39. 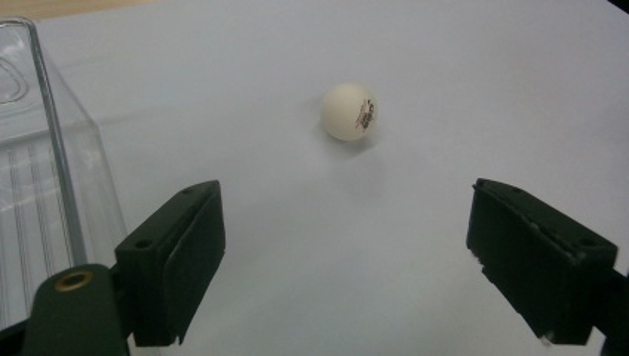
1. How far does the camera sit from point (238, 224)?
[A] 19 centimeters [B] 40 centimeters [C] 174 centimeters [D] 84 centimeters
A
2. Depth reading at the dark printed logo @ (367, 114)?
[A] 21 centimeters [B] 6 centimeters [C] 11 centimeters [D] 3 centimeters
A
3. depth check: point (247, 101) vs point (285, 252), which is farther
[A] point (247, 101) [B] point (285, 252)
A
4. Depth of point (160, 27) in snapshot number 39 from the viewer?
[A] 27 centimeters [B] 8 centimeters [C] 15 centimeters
A
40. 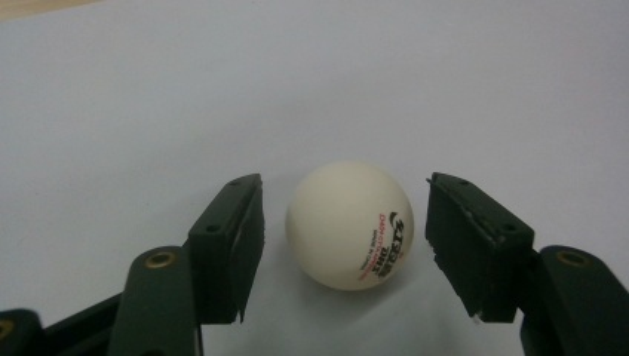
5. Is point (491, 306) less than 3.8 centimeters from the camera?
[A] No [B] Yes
A
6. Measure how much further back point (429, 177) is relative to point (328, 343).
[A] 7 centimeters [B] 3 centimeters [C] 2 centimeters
B
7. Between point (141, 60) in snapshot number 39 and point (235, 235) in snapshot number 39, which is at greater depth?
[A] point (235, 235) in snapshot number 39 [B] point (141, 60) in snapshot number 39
B
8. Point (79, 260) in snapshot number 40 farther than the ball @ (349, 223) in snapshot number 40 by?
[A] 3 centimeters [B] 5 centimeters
A
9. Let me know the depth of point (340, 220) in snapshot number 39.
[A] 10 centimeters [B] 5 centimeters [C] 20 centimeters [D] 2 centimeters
C
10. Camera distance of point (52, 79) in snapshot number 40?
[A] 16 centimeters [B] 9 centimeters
A
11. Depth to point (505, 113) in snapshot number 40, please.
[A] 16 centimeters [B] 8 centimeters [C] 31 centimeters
A
